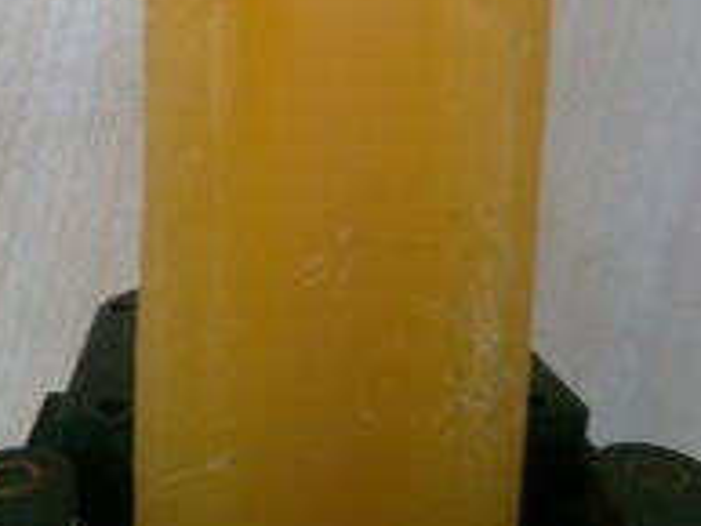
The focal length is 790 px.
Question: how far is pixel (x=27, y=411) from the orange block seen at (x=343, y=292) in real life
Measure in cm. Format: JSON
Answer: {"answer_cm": 10}

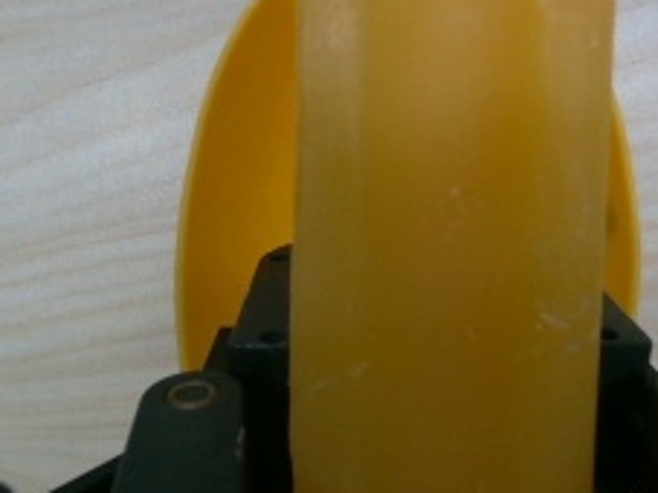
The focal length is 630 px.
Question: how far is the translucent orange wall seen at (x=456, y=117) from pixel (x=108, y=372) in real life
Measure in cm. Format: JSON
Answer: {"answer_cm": 14}

